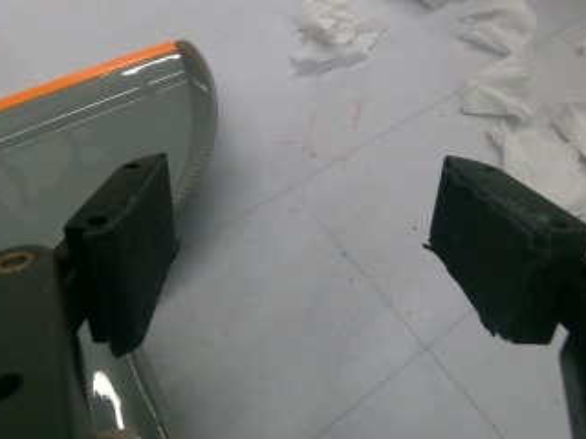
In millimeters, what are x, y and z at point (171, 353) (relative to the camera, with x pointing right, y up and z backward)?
(-48, -53, -155)

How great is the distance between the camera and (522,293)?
0.08 meters

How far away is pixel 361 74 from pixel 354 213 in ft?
0.31

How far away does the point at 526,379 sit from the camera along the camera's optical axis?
0.499ft

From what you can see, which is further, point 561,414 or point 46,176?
point 46,176

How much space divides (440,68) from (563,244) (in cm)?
19.3

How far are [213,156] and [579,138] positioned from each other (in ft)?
0.61

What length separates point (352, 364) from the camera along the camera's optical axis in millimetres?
155

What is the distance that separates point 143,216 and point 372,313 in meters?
0.11

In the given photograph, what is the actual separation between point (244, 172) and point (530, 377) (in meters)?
0.15

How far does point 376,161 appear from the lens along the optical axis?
0.670 feet

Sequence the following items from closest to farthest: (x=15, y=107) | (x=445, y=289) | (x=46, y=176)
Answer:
(x=445, y=289), (x=46, y=176), (x=15, y=107)

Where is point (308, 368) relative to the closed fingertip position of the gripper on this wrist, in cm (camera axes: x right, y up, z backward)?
(0.5, -6.2, -4.6)

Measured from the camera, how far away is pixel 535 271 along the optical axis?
0.250ft

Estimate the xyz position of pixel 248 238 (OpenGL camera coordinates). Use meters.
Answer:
(-0.021, -0.009, -0.181)

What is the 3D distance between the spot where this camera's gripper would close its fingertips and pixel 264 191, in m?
0.09

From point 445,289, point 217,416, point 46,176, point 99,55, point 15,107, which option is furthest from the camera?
point 99,55

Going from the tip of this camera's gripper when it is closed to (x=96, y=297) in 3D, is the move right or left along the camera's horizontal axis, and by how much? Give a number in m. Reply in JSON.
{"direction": "left", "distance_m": 0.040}

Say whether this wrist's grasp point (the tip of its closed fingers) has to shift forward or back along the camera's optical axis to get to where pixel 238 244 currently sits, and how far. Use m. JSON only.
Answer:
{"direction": "forward", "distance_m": 0.072}

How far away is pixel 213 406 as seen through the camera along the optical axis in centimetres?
14.6

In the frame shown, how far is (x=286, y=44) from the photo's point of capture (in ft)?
0.81

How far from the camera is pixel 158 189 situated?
9.7 centimetres

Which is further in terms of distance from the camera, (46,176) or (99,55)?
(99,55)

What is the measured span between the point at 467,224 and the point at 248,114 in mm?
153

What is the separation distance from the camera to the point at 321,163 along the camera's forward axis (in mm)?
203

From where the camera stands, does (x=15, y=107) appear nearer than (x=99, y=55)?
Yes

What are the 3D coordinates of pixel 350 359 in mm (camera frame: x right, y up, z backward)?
(22, -55, -156)
